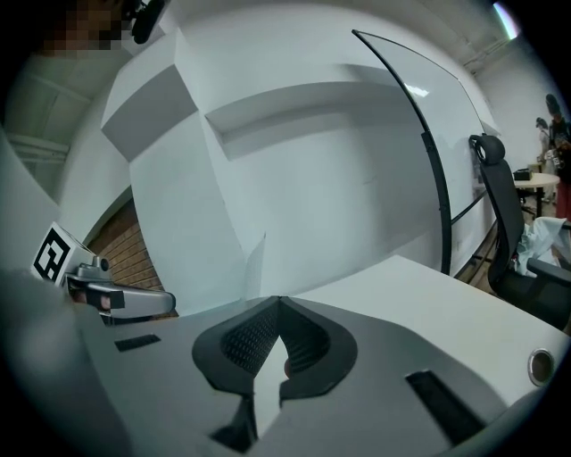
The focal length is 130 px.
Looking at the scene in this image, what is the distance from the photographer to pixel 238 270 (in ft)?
1.347

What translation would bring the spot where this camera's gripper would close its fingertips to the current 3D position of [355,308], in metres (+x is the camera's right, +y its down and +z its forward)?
(0.188, 0.147, 0.185)

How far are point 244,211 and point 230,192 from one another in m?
0.124

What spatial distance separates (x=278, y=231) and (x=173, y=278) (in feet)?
1.566

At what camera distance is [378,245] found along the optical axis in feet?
2.009

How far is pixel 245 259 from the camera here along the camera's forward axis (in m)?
0.411

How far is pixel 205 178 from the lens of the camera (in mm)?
378

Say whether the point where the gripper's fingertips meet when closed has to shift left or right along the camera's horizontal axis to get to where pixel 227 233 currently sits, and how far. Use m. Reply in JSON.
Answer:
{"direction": "left", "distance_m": 0.169}

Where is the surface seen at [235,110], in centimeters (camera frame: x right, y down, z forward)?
(-19.4, -47.4, 41.5)

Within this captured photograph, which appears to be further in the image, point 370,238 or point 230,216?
point 370,238

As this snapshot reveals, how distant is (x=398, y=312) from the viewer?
0.223 meters

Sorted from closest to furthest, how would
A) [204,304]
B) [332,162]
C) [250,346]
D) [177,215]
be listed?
1. [250,346]
2. [177,215]
3. [204,304]
4. [332,162]

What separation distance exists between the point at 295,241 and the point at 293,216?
11.3cm

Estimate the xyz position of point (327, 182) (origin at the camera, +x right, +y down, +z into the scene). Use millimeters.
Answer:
(197, -212, 573)

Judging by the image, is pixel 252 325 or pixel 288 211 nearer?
pixel 252 325

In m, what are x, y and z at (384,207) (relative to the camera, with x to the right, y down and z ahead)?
(0.513, -0.113, 0.590)

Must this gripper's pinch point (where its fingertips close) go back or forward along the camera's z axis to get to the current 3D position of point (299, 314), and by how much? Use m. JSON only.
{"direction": "back", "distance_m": 0.027}

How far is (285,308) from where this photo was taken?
94mm

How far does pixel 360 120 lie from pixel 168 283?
117.8 centimetres

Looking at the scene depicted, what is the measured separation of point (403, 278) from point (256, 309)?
0.435 meters

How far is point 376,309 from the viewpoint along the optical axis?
261 mm

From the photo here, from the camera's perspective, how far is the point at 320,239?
60.3 cm

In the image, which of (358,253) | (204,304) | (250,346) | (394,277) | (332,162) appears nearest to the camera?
(250,346)

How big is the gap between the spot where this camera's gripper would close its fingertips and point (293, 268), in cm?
52.9

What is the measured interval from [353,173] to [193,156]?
0.662m

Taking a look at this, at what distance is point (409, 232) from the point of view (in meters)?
0.609

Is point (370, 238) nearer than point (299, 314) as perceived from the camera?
No
